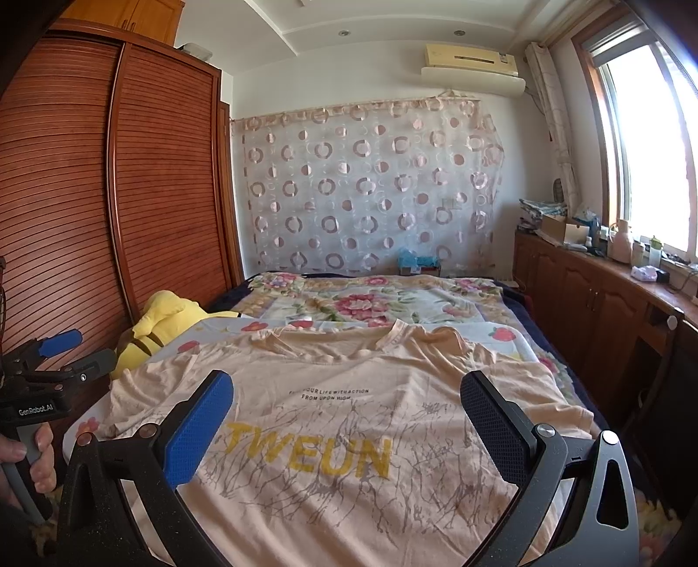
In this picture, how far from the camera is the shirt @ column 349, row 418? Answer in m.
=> 0.274
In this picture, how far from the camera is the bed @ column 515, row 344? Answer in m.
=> 0.377
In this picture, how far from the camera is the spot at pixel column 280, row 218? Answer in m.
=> 2.214
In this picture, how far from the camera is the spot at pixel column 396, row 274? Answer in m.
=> 2.165
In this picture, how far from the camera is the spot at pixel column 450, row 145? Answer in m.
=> 1.754
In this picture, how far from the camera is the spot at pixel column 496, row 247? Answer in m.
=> 1.969
